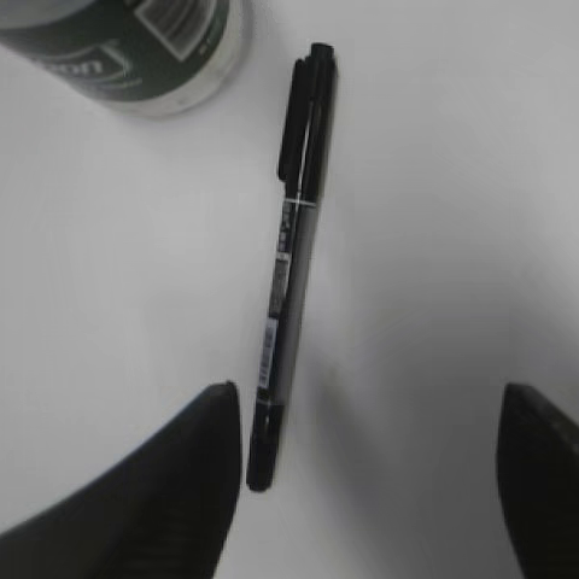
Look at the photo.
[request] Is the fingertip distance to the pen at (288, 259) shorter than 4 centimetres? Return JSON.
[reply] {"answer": false}
